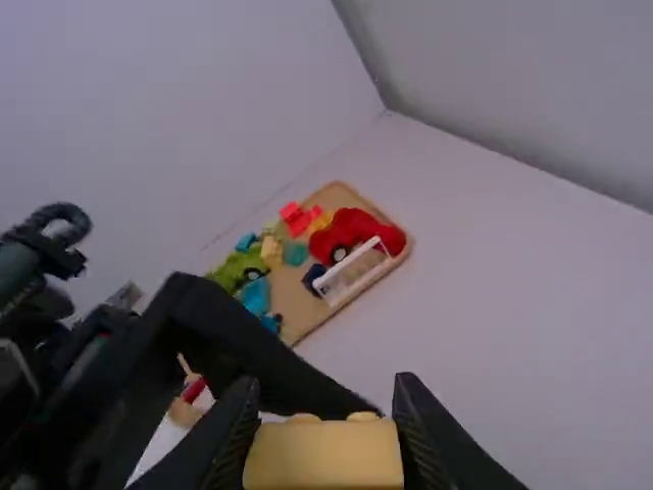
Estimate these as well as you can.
<question>Camera distance of pixel column 402, row 23? Roughly is fine.</question>
<answer>58 cm</answer>
<question>the depth at pixel column 138, row 244? Roughly is fine.</question>
<answer>77 cm</answer>
<question>Find the distance between pixel column 528, row 268 and the camera. Roughly is fine.</question>
<answer>39 cm</answer>
<question>Give the depth of pixel column 508, row 410 relative to the camera. Roughly is fine.</question>
<answer>31 cm</answer>
